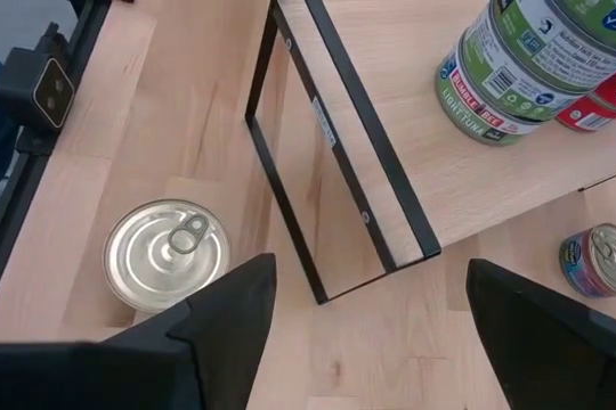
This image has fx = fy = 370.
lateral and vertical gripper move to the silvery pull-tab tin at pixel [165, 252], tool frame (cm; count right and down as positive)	[-13.7, 6.7]
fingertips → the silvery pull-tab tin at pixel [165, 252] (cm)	20.6
